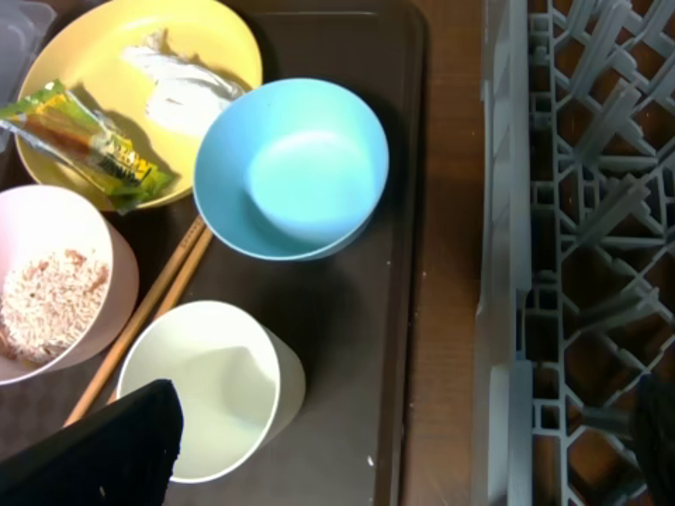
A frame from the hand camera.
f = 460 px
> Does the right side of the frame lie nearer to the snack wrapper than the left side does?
no
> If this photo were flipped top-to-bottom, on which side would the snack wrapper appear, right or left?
left
